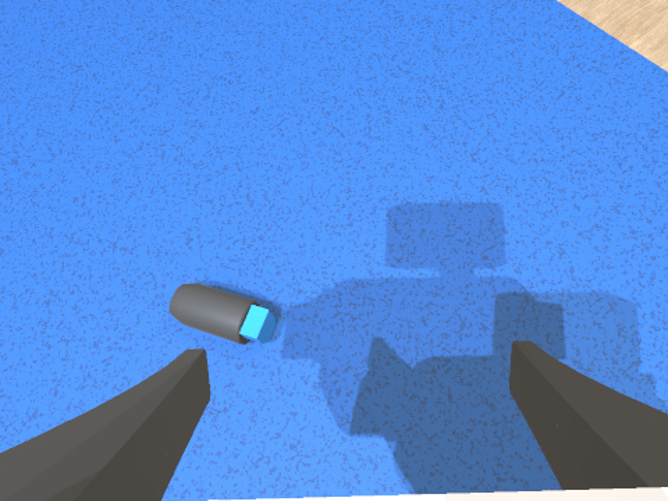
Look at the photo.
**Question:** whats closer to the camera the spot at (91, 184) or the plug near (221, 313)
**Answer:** The plug near (221, 313)

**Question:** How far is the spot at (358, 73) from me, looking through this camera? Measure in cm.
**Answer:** About 26.3 centimetres

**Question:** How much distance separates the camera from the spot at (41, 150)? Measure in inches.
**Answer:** About 10.7 inches

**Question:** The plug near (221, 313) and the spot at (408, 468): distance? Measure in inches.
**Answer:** About 3.8 inches

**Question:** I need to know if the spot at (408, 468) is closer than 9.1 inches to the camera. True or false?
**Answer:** True

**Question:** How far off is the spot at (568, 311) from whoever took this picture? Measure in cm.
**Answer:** About 19.1 centimetres

